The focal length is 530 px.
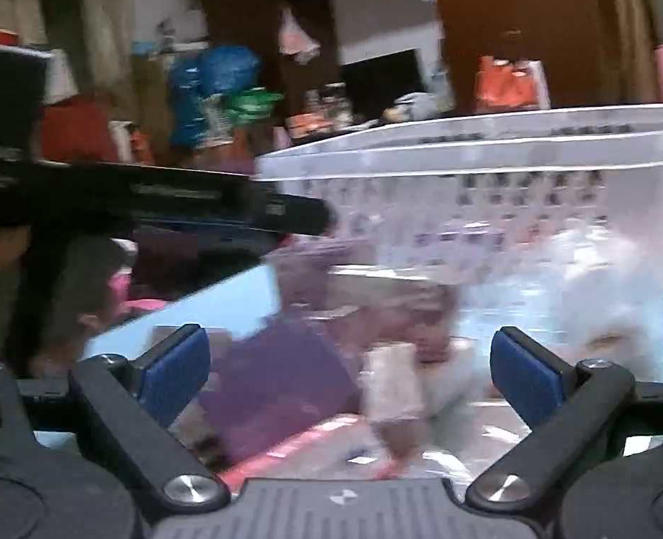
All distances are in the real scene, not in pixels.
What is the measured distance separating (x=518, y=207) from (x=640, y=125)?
178mm

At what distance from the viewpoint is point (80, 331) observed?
23.4 cm

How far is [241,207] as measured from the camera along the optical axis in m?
0.22

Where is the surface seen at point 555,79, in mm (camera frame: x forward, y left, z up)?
(2131, -1009, 839)

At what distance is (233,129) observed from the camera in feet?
10.30

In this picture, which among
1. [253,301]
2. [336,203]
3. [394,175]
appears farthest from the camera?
[253,301]

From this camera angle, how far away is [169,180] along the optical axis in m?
0.21

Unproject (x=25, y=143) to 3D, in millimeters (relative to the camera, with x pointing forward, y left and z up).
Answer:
(186, 125, 48)

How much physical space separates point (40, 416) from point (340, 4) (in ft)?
12.34

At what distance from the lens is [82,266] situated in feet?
0.74

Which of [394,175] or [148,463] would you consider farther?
[394,175]

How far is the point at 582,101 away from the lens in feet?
6.84

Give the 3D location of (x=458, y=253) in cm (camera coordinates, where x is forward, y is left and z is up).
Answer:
(29.0, -7.1, 0.8)

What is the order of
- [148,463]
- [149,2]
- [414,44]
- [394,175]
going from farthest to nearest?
[149,2] → [414,44] → [394,175] → [148,463]

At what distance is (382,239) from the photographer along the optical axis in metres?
0.32

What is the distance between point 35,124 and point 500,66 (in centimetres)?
239.5

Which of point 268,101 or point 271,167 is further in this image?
point 268,101

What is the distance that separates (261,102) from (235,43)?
0.62 meters

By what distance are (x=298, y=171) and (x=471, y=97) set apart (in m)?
2.36

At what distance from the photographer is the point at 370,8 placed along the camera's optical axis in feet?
10.48

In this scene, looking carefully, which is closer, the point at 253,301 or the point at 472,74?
the point at 253,301

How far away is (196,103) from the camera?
3.25 metres

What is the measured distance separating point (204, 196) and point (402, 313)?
4.32 inches
